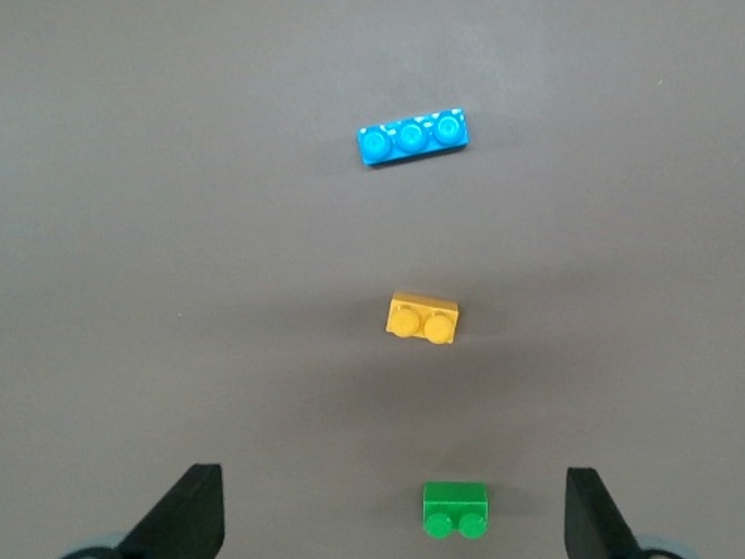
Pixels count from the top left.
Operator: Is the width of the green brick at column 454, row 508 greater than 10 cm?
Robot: no
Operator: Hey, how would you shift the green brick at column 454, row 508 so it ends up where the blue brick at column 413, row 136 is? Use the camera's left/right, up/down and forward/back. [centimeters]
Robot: left by 3.7 cm, then up by 34.7 cm, then back by 6.5 cm
